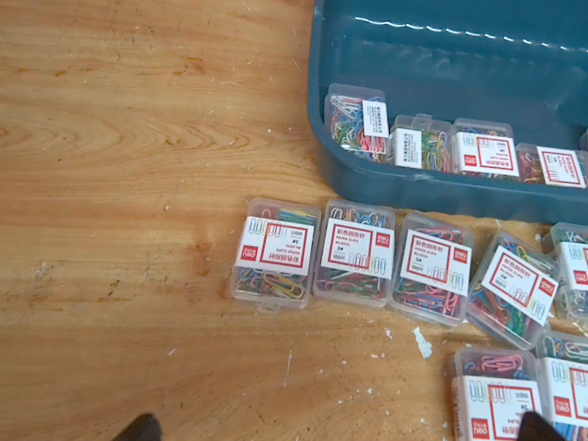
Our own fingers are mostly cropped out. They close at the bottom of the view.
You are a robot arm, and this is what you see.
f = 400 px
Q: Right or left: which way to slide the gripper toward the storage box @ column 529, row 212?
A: right
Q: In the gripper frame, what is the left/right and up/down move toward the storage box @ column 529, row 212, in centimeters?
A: right: 14.0, then down: 4.3
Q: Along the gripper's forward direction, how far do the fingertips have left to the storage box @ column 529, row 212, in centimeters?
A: 19.4
